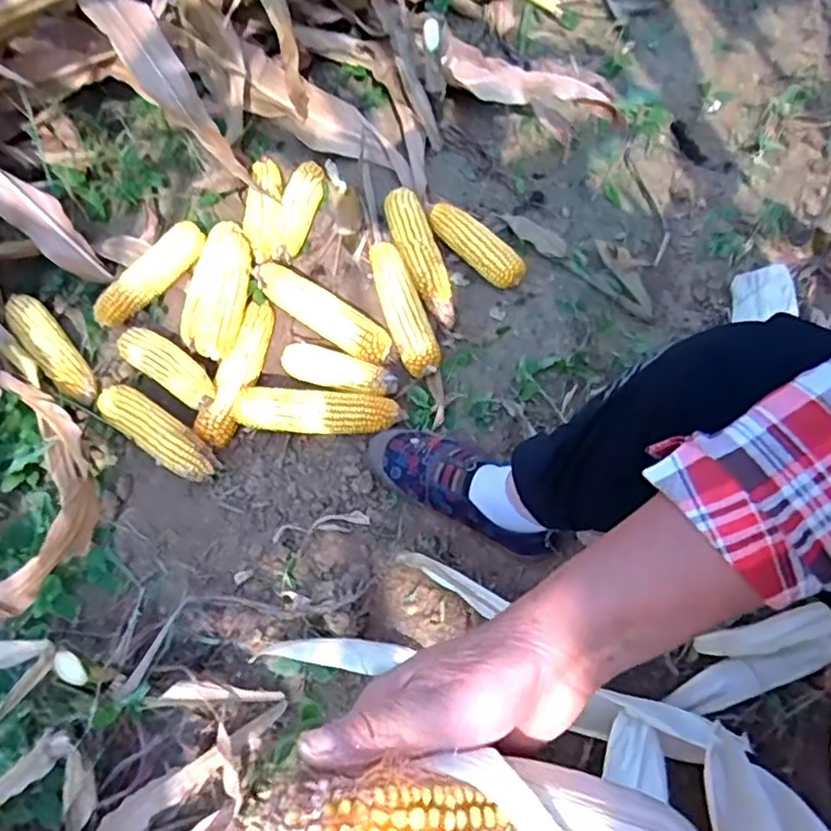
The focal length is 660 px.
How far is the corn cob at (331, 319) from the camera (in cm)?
88.5
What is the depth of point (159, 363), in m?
0.853
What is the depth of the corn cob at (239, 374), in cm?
88.2
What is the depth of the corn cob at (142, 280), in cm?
96.5
